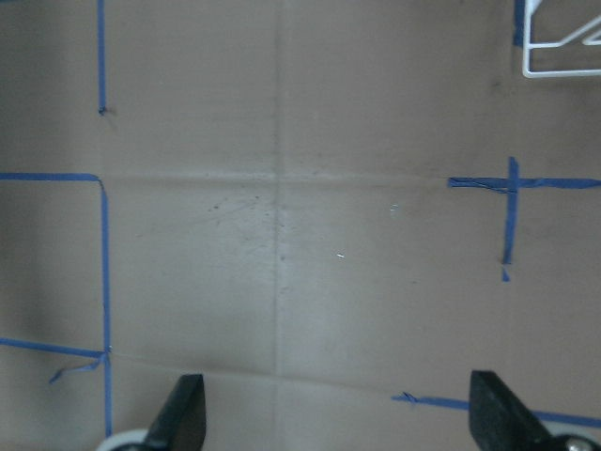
Seen from the camera, of the spot at column 35, row 434 and the spot at column 438, row 244 the further one is the spot at column 35, row 434.
The spot at column 211, row 85 is at a depth of 51.8 centimetres.
The spot at column 587, row 357 appears at a camera distance of 43.8 centimetres.
In camera coordinates, the spot at column 337, row 232 has a depth of 49.4 centimetres.
